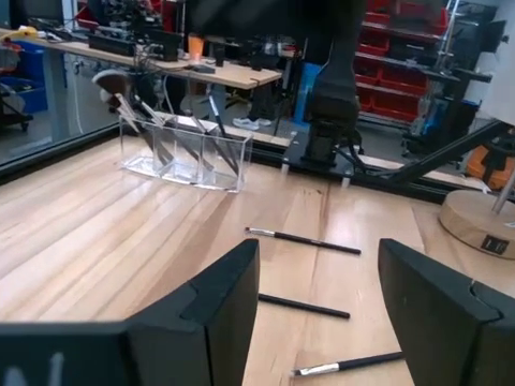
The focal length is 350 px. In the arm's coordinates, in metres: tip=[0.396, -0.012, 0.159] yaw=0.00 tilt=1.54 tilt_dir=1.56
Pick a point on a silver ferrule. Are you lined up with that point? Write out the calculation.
Silver ferrule: pixel (323, 369)
Going straight down, the gripper lands: below the image
Offset right in the image: about 0.046 m
Offset up in the image: about 0.098 m
Image right, in the arm's axes = (cos(yaw), sin(yaw)) = (cos(0.00), sin(0.00)) = (1.000, 0.000)
Image up, in the arm's axes = (-sin(yaw), cos(yaw)) = (0.000, 1.000)
Move = offset right * image right + offset up * image up = 0.046 * (1.000, 0.000) + 0.098 * (0.000, 1.000) = (0.046, 0.098) m
Target = tip + move = (0.396, -0.012) + (0.046, 0.098) = (0.442, 0.086) m
Distance to move = sqrt(0.046^2 + 0.098^2) = 0.108 m
Lined up (within 0.02 m)? 0.108 >= 0.02, so no
